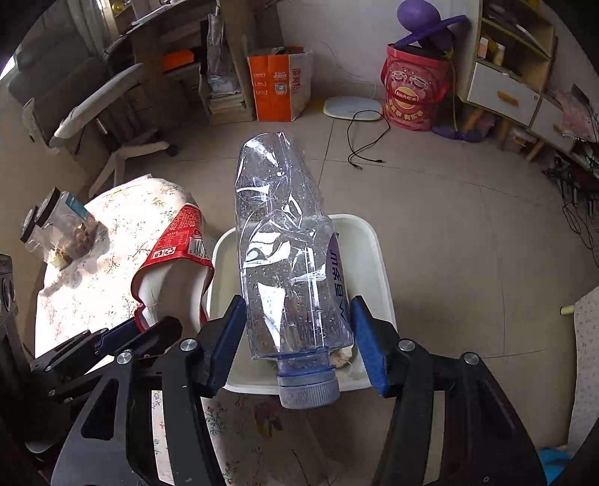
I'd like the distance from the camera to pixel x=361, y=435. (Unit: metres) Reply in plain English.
Looking through the camera, pixel x=361, y=435 is about 0.356 metres away.
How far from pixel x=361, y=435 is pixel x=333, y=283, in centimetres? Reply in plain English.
The direct distance between pixel x=333, y=283 and pixel x=361, y=435 works out to 48.0 centimetres.
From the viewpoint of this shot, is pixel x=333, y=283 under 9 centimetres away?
Nope.
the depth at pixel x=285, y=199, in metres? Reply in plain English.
The range from the camera to pixel x=285, y=199 is 0.131 metres.
